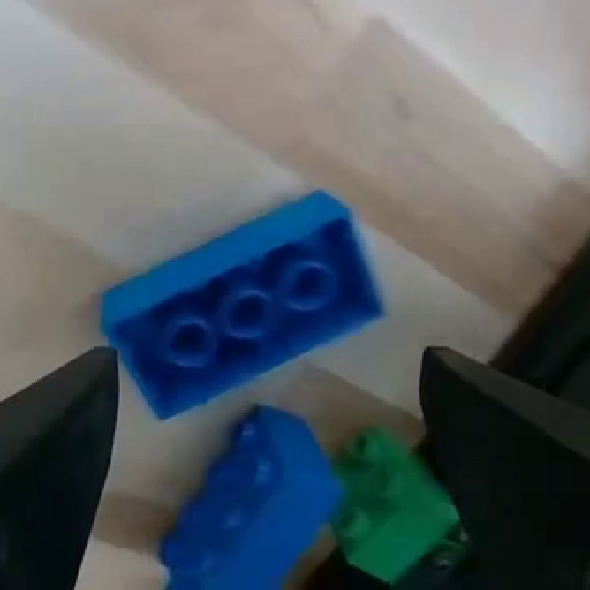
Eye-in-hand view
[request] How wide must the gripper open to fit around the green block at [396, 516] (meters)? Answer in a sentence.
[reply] Width-wise, the green block at [396, 516] comes in at 0.034 metres.
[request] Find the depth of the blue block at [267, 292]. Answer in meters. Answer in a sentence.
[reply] Looking through the camera, the blue block at [267, 292] is about 0.144 metres away.
